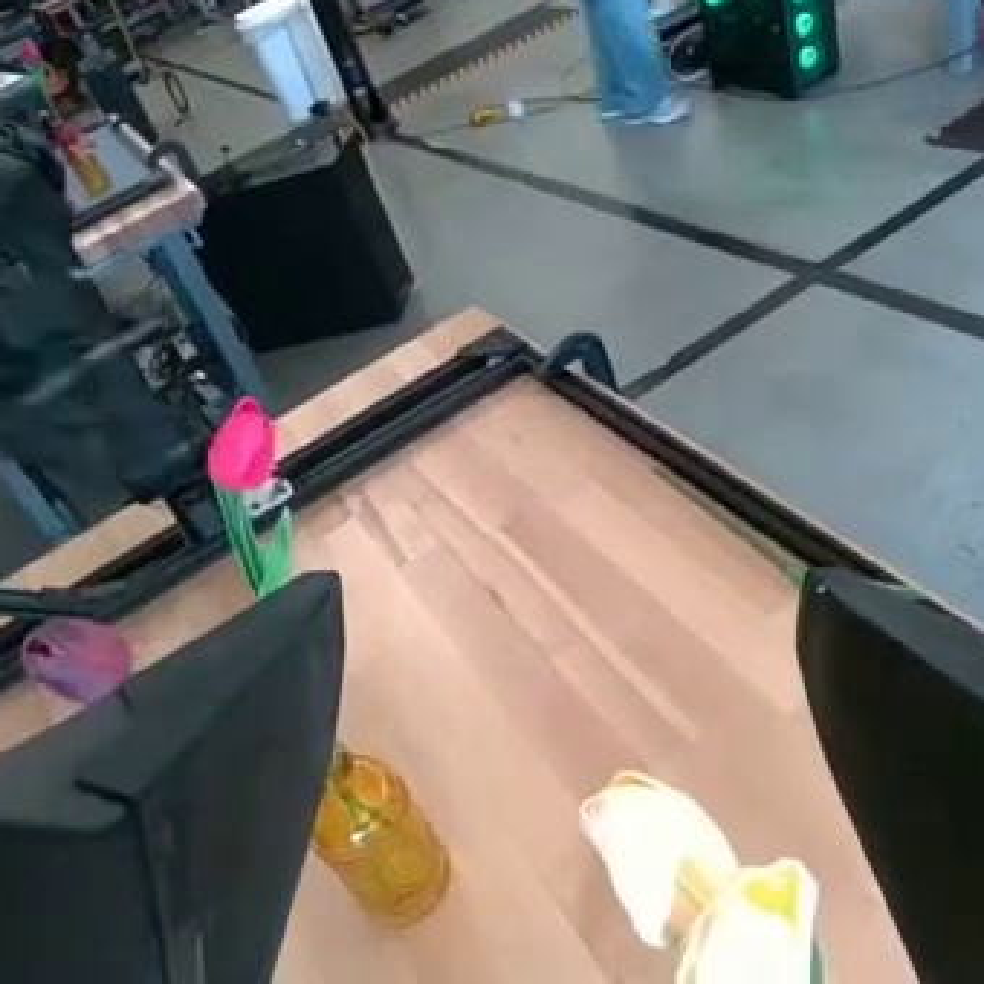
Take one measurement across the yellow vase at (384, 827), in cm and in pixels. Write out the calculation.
Physical size ≈ 5.7 cm
Edge pixels: (335, 870), (412, 804)
Size in pixels = √((412 - 335)² + (870 - 804)²) = 101 px
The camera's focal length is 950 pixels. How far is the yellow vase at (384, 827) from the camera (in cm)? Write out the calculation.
Distance = focal length × physical size / size in pixels = 950 × 5.7 / 101 = 53.6 cm
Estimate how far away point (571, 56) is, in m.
4.68
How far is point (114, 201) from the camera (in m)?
2.15
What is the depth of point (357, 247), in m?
2.95
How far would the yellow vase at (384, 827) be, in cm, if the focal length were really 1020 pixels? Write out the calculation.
Distance = focal length × physical size / size in pixels = 1020 × 5.7 / 101 = 57.6 cm
